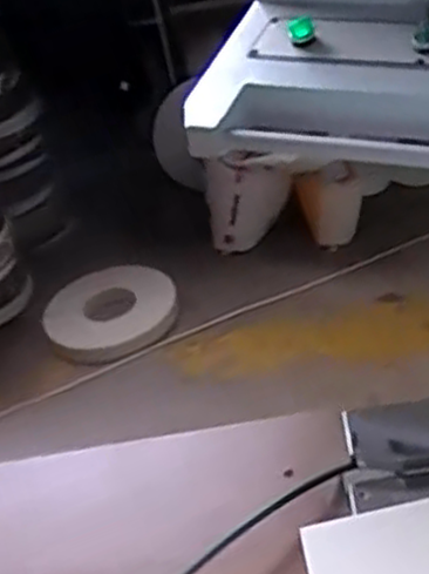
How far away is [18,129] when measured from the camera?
9.254ft

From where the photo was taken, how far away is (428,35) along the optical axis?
0.92 metres

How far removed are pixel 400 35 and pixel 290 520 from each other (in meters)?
0.52

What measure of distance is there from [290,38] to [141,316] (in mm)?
1651

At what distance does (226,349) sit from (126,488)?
1595mm

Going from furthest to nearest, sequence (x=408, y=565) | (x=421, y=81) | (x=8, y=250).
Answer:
1. (x=8, y=250)
2. (x=421, y=81)
3. (x=408, y=565)

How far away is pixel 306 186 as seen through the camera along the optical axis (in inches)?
105.70

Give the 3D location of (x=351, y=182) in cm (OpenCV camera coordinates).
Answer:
(42.5, -32.5, 266.7)

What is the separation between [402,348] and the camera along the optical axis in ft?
7.65

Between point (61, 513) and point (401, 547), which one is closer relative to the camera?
point (401, 547)

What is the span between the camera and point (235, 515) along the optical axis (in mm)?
822

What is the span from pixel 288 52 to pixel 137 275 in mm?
1641

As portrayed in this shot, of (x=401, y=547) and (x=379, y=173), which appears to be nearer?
(x=401, y=547)

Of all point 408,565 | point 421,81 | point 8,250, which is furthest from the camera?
point 8,250

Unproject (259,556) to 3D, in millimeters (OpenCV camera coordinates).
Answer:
(42, 236, 791)

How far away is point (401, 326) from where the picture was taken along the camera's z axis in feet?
7.81

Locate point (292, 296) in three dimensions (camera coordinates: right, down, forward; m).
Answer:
(0.233, 0.026, 2.578)

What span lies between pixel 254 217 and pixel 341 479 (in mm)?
1944

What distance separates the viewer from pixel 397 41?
3.045ft

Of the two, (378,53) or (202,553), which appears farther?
(378,53)

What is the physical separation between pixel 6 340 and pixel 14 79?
0.82m

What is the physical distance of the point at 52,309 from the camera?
2.55 m

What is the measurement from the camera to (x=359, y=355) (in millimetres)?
2396
